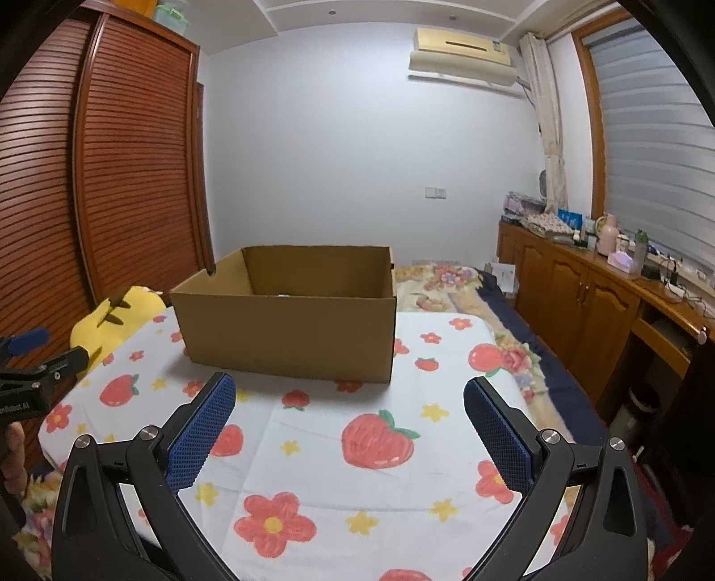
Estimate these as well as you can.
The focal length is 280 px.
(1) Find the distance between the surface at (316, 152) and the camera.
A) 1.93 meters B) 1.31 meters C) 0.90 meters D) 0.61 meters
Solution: A
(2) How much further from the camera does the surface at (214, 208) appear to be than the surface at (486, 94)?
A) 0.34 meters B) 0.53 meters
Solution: B
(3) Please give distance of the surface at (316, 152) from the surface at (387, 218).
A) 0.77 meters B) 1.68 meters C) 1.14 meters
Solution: A
